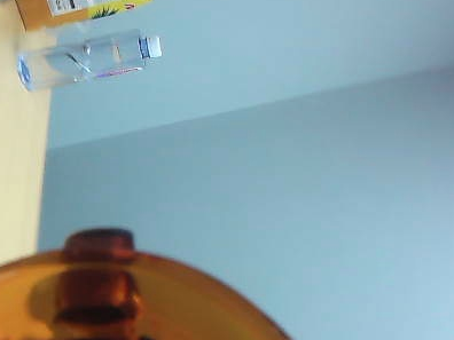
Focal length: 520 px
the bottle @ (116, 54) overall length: 23.2 centimetres
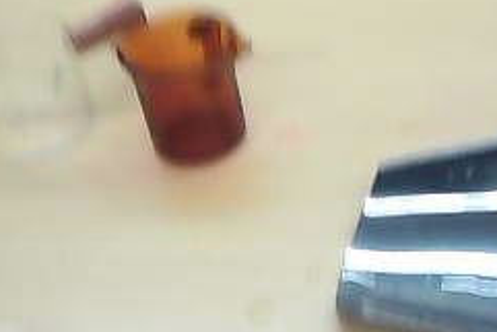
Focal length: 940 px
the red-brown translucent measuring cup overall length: 7.8 centimetres
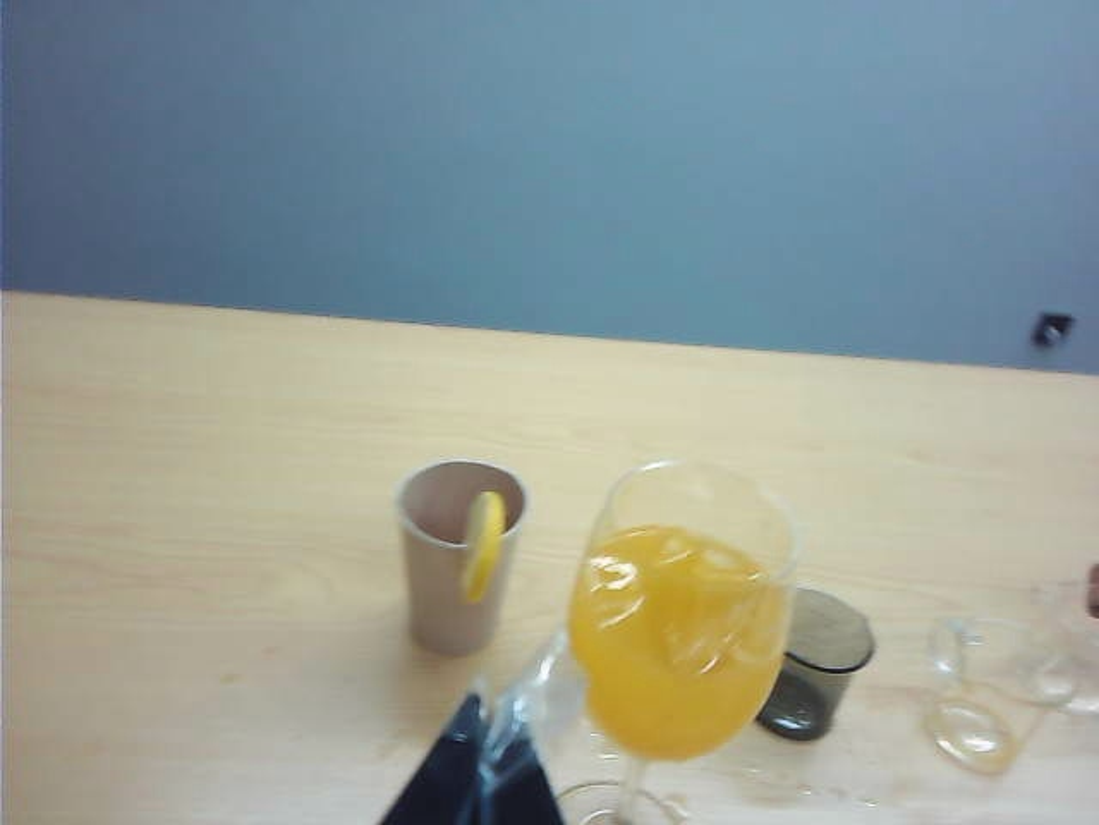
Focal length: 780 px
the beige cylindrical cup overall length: 10.7 centimetres
